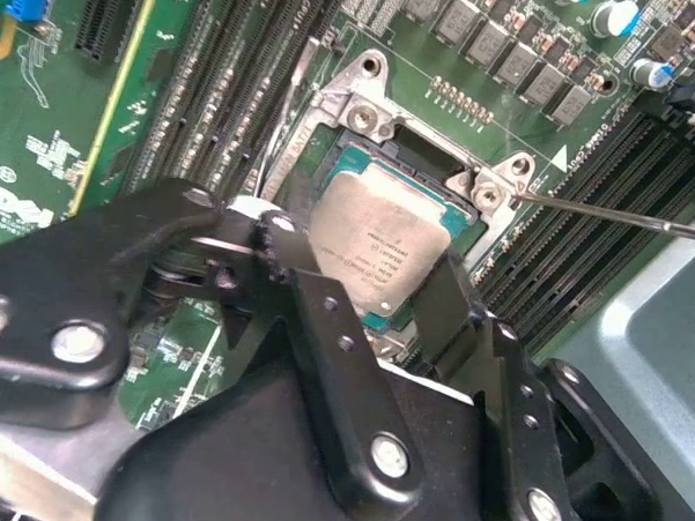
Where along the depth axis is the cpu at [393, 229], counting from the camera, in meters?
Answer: 0.146 m.
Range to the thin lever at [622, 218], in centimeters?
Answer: 10.8 cm.
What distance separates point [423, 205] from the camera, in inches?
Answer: 5.7 in.
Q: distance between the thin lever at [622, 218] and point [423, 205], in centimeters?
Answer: 5.5 cm.
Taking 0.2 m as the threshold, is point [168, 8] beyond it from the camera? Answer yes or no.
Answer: No.
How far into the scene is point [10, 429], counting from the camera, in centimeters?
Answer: 5.4 cm.
